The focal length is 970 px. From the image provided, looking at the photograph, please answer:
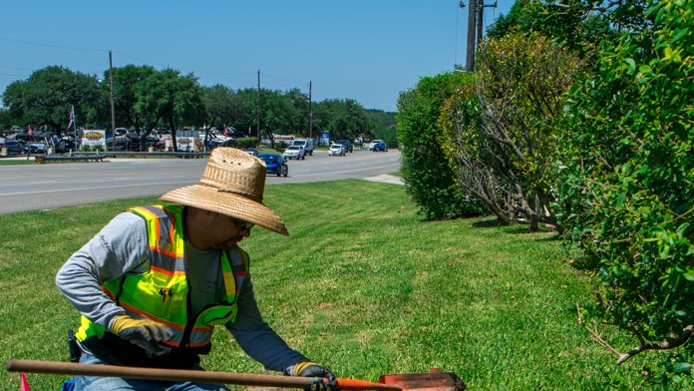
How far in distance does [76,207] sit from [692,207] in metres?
20.1

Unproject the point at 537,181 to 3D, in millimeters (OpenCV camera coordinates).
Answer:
(2554, -195, 12809)

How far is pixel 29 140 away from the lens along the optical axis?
8320 cm

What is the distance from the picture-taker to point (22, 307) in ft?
35.3

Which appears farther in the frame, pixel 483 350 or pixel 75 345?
pixel 483 350

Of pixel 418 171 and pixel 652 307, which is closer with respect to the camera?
pixel 652 307

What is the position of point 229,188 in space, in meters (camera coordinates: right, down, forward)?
(-0.58, -0.04, 5.04)

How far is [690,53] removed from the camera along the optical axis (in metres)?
2.40

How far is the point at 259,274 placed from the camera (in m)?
12.3

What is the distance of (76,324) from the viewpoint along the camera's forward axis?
9.74m

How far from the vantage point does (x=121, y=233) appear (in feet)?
16.0

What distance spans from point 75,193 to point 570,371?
2276 centimetres

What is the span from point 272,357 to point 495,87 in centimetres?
982

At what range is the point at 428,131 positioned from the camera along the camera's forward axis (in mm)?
19461

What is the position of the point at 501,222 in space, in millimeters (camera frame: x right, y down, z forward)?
(2680, 475, 16698)

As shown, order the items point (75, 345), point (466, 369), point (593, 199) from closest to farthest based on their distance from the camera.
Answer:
point (593, 199), point (75, 345), point (466, 369)

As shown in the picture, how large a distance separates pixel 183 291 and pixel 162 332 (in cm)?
23

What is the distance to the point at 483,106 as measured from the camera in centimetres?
1447

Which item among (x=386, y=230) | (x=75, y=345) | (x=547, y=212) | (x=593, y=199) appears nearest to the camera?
(x=593, y=199)

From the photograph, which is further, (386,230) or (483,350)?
(386,230)

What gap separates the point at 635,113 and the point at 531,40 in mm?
10374

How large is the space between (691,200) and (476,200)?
46.5 ft

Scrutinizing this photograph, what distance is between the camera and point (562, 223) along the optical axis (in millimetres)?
5485
